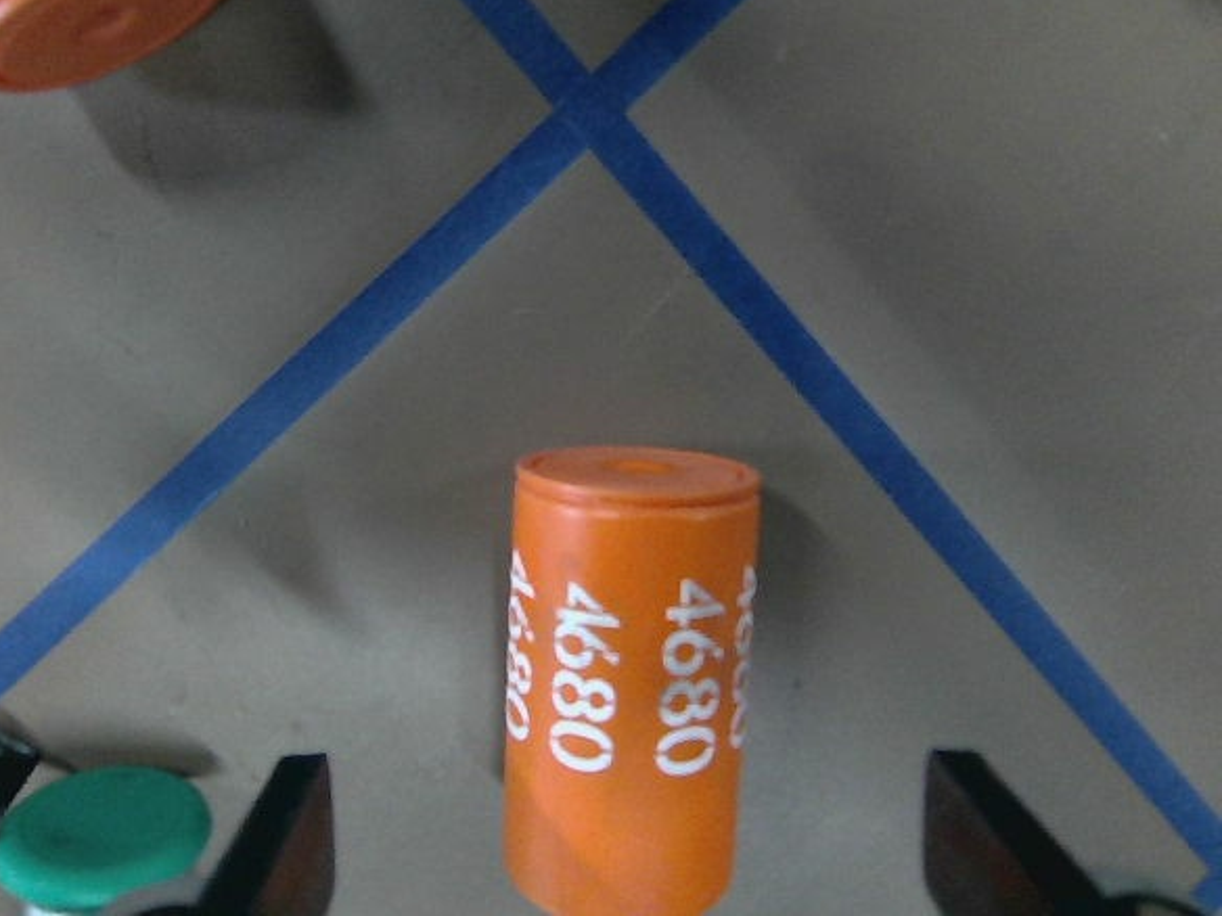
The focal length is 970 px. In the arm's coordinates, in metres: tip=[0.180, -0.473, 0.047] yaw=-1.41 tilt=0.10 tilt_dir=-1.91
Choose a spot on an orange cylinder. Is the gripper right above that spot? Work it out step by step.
Orange cylinder: at (632, 580)
Where the gripper would land: (626, 746)
Gap right in the image ~ 0.001 m
Gap up in the image ~ 0.030 m
Image right, in the arm's axes = (cos(yaw), sin(yaw)) = (cos(-1.41), sin(-1.41)) = (0.160, -0.987)
Image up, in the arm's axes = (-sin(yaw), cos(yaw)) = (0.987, 0.160)
Move = gap right * image right + gap up * image up = 0.001 * (0.160, -0.987) + 0.030 * (0.987, 0.160) = (0.030, 0.004) m
Target = tip + move = (0.180, -0.473) + (0.030, 0.004) = (0.210, -0.469) m
Distance to move = sqrt(0.030**2 + 0.004**2) = 0.030 m
Lined up (within 0.02 m)? 0.030 >= 0.02, so no
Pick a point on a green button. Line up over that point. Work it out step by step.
Green button: at (103, 833)
Where the gripper would land: (626, 746)
Gap right in the image ~ -0.096 m
Gap up in the image ~ -0.021 m
Image right, in the arm's axes = (cos(yaw), sin(yaw)) = (cos(-1.41), sin(-1.41)) = (0.160, -0.987)
Image up, in the arm's axes = (-sin(yaw), cos(yaw)) = (0.987, 0.160)
Move = gap right * image right + gap up * image up = -0.096 * (0.160, -0.987) + (-0.021) * (0.987, 0.160) = (-0.036, 0.091) m
Target = tip + move = (0.180, -0.473) + (-0.036, 0.091) = (0.144, -0.382) m
Distance to move = sqrt((-0.036)**2 + 0.091**2) = 0.098 m
Lined up before the move (within 0.02 m)? 0.098 >= 0.02, so no
